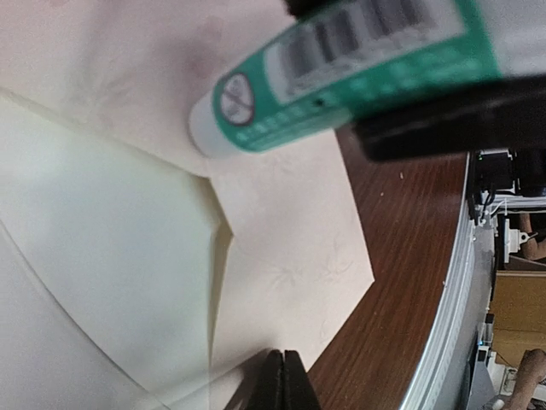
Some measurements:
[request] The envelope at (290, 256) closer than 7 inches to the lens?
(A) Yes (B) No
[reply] A
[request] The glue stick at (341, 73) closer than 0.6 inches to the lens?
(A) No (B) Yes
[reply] A
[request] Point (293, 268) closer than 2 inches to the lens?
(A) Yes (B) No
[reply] B
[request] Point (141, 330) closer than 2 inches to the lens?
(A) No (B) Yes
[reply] A
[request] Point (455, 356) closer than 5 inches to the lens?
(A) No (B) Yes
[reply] A
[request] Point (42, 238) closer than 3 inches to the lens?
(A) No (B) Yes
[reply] B
